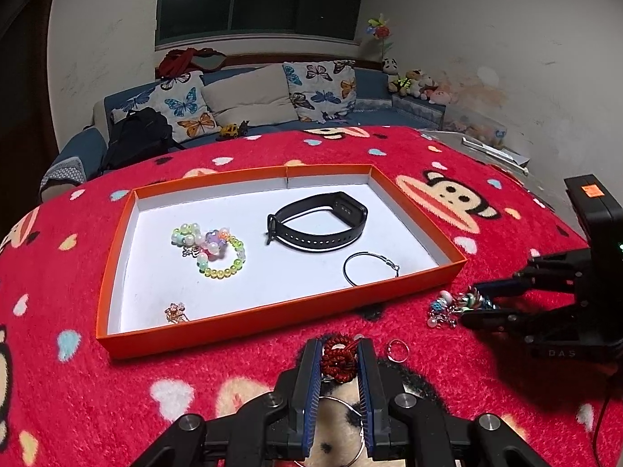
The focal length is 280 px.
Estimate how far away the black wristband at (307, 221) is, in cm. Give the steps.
Real size: about 9.5 cm
Opposite edges: (267, 221), (365, 221)
Apparent size = 365 - 267 = 98 px
Distance = focal length * real size / apparent size = 280 * 9.5 / 98 = 27.1 cm
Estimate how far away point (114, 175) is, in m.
0.314
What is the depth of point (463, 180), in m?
0.427
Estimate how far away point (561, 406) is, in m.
0.161
